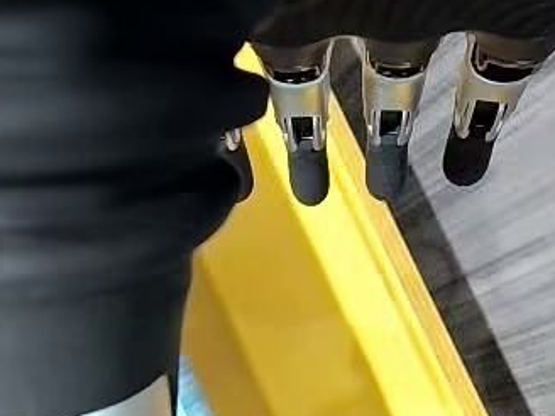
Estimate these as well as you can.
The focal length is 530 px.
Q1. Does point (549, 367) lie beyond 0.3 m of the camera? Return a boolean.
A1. true

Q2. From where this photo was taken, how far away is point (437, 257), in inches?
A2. I'd estimate 29.5 in.

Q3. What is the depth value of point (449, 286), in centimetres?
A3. Roughly 74.0 cm.

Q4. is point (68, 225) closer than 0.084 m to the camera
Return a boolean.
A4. true

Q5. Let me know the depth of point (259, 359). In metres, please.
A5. Point (259, 359) sits about 0.772 m away.

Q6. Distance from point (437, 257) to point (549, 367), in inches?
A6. Around 8.4 in.

